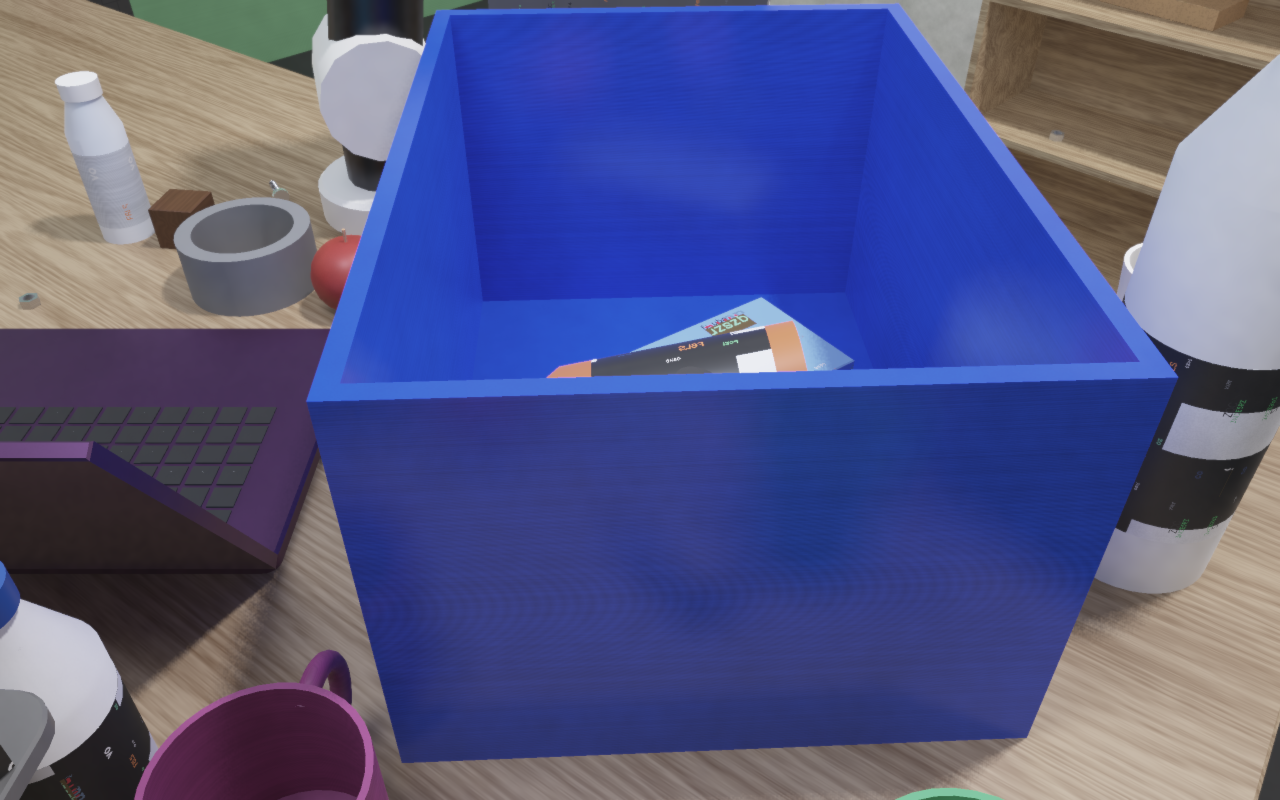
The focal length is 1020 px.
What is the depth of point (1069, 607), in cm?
43.1
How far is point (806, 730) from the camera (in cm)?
48.0
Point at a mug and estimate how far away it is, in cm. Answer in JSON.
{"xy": [272, 745], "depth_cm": 44.0}
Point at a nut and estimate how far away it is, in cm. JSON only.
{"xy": [29, 301], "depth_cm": 77.6}
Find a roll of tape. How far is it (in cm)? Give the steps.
Pixel: (250, 272)
Endpoints: (184, 271), (314, 241)
Apparent size = sqrt((314 - 184)^2 + (271 - 241)^2) = 133 px
Real size: about 9.6 cm
Distance from the camera = focal length * real size / apparent size = 1020 * 9.6 / 133 = 73.6 cm
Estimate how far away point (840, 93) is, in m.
0.692
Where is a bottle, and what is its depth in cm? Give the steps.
Pixel: (104, 160)
Endpoints: (74, 73), (133, 242)
Apparent size = sqrt((133 - 74)^2 + (242 - 73)^2) = 179 px
Real size: about 13.9 cm
Distance from the camera = focal length * real size / apparent size = 1020 * 13.9 / 179 = 79.2 cm
